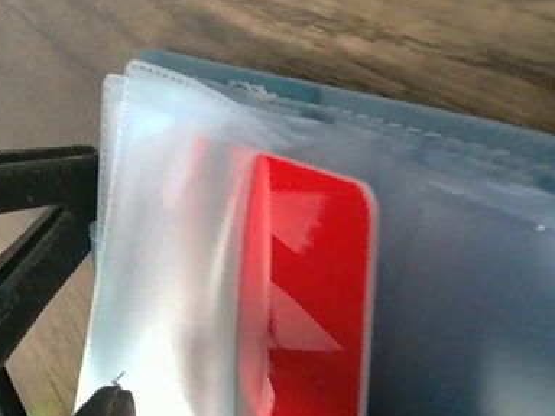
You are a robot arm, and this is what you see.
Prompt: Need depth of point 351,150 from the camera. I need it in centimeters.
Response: around 8.7 centimeters

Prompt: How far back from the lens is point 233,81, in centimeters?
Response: around 11.1 centimeters

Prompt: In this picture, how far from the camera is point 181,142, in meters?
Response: around 0.107 meters

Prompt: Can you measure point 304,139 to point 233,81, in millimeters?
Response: around 26 millimeters

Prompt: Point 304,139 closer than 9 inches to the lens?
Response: yes

